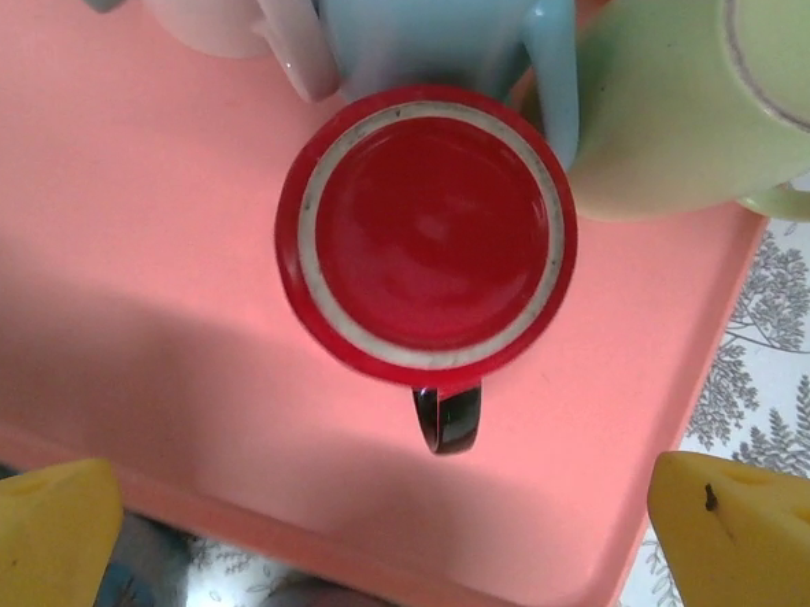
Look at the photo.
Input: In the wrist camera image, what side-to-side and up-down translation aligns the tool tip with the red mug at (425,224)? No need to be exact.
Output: Right: 0 inches; up: 1 inch.
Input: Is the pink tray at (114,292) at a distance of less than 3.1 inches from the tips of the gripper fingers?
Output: No.
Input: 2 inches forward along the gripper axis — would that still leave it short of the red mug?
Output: Yes.
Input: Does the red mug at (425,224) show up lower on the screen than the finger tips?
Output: No.
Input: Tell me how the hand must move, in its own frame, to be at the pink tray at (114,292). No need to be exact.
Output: Move the gripper 4 inches to the left, 1 inch down and 5 inches forward.
